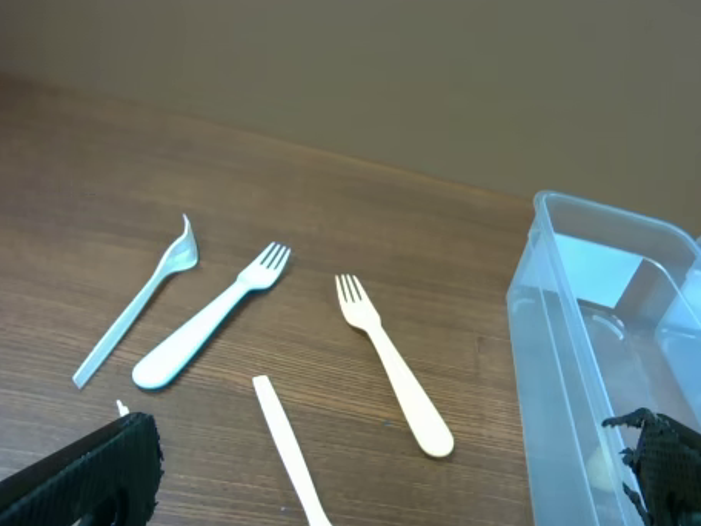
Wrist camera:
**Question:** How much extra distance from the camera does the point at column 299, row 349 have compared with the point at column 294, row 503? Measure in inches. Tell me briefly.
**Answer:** It's 3.4 inches farther away.

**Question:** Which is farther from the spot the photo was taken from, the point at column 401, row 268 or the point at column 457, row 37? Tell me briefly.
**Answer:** I'd go with the point at column 457, row 37.

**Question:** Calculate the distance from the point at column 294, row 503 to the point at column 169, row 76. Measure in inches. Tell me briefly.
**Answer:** Roughly 20.6 inches.

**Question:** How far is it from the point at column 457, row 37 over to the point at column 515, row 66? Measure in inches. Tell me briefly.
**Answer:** I'd say 2.8 inches.

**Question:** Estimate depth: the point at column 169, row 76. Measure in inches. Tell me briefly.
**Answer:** 23.9 inches, roughly.

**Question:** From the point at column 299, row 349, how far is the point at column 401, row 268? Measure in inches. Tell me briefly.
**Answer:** 5.5 inches or so.

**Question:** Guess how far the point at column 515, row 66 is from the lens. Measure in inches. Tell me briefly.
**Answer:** Depth: 20.9 inches.

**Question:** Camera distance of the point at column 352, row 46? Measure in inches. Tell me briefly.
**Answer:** It's 21.7 inches away.

